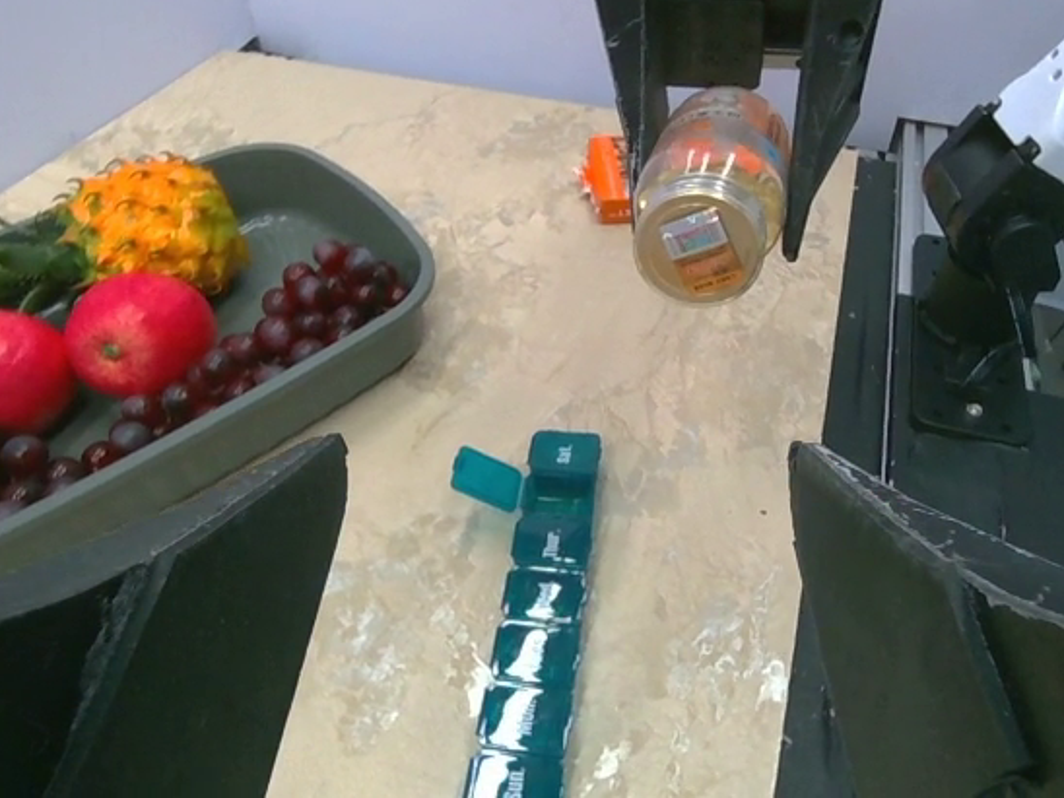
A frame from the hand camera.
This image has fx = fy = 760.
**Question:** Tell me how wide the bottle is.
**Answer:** Around 4.9 cm.

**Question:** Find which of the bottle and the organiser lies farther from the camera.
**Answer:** The organiser.

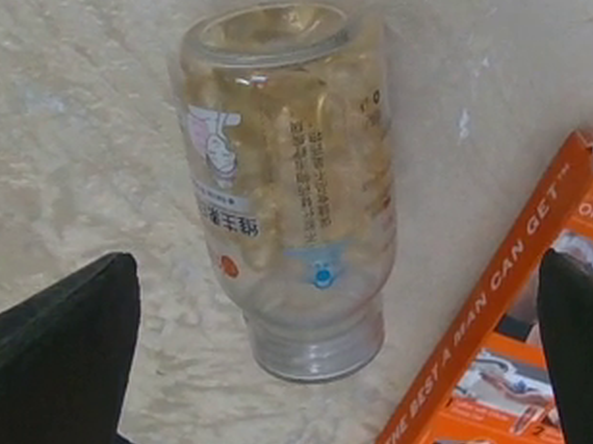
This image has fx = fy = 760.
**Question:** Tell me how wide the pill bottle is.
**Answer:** Around 4.9 cm.

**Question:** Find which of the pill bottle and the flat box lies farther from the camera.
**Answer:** The flat box.

